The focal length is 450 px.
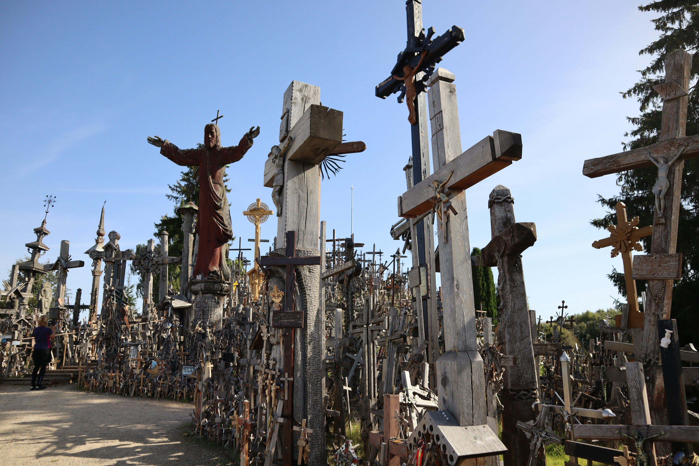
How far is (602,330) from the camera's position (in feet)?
27.4

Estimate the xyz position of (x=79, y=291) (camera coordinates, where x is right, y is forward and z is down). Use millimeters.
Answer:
(-13055, 21531, 2817)

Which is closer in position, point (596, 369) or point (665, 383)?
point (665, 383)

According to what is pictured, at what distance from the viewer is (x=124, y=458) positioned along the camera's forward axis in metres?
6.21

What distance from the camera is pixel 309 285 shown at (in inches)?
197

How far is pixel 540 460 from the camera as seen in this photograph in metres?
3.76

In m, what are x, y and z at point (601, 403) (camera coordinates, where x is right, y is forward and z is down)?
(4.17, 7.39, 2.82)

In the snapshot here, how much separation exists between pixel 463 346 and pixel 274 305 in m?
2.82

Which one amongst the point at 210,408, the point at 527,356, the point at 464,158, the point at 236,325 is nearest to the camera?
the point at 464,158

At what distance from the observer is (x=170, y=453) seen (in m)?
6.49

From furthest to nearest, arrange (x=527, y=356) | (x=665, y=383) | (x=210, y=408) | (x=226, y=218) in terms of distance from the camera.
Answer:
(x=226, y=218) → (x=210, y=408) → (x=527, y=356) → (x=665, y=383)

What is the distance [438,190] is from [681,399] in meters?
2.73

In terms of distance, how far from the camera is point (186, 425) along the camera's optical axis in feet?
27.1

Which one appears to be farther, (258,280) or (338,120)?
(258,280)

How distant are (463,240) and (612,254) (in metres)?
3.00

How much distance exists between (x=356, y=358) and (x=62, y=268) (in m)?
16.7

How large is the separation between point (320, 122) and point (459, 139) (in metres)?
1.57

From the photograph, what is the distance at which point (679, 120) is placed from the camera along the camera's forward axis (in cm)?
459

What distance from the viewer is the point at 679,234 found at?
35.9 ft

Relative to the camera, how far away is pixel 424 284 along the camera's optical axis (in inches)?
304

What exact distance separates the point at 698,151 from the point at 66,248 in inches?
857

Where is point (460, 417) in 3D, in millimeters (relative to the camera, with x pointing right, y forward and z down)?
(710, 2840, 1174)

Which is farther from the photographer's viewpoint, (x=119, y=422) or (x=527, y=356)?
(x=119, y=422)
